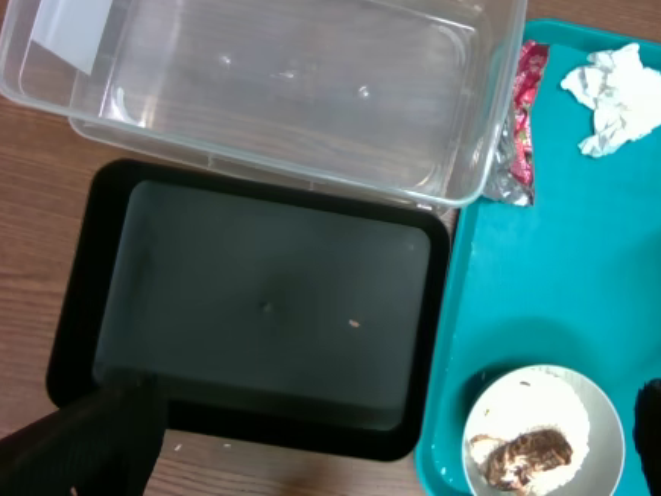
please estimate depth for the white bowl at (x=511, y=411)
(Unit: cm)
About 39.1 centimeters
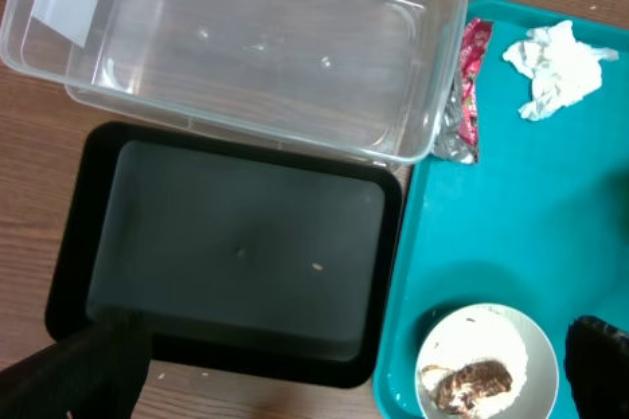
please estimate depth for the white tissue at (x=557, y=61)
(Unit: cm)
About 40.3 centimeters
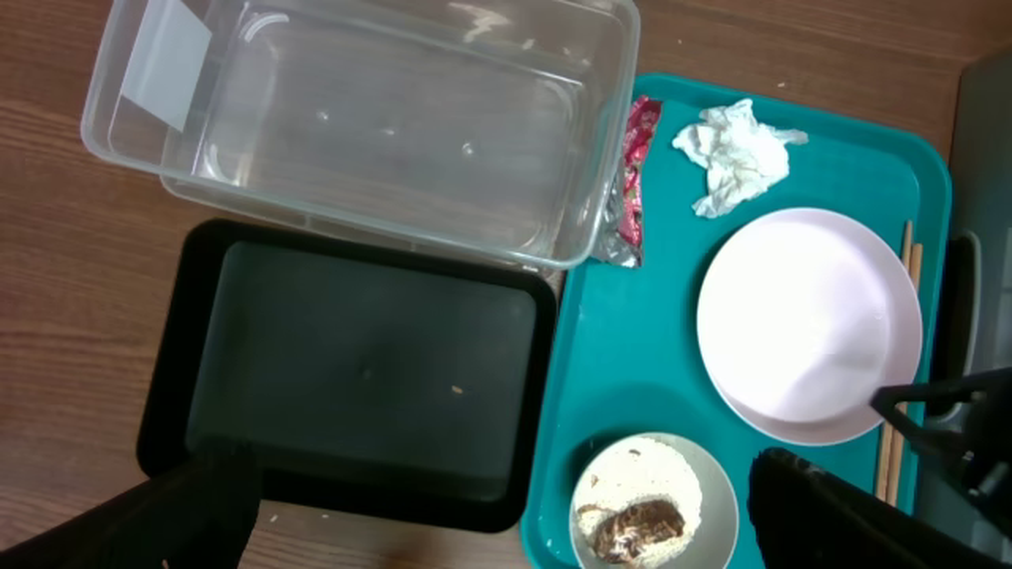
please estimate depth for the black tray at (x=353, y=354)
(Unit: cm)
About 39.7 centimeters
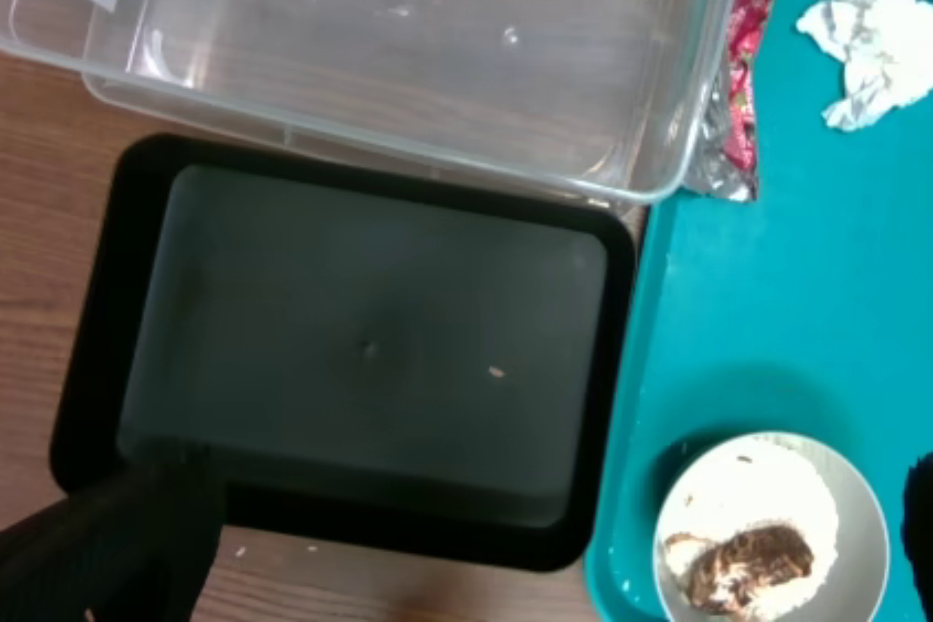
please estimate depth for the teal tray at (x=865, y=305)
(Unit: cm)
About 41.8 centimeters
